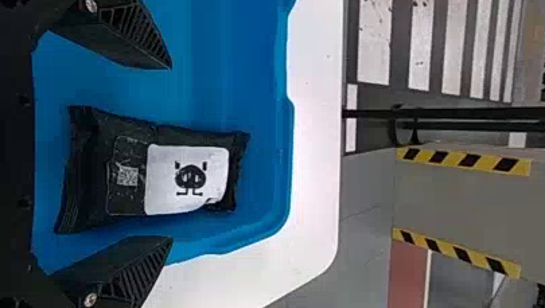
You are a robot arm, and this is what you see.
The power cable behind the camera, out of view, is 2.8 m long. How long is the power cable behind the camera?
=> 2.8 m
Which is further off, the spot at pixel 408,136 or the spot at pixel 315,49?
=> The spot at pixel 408,136 lies farther out.
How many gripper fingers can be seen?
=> Two
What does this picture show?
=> A black packet with a white label lies in a blue bin, with a gripper's black fingers reaching in from the edge.
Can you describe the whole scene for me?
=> A dark packet with a white panel and a cartoon face rests inside a blue container with a pale surface beside it. Two black ridged gripper fingers show at the left edge of the photo. On the right there are white stripes on a grey floor and a grey surface with yellow and black striped tape.
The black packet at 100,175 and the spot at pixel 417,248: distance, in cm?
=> About 253.8 cm apart.
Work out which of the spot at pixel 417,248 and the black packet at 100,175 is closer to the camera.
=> It looks like the black packet at 100,175 is nearer.
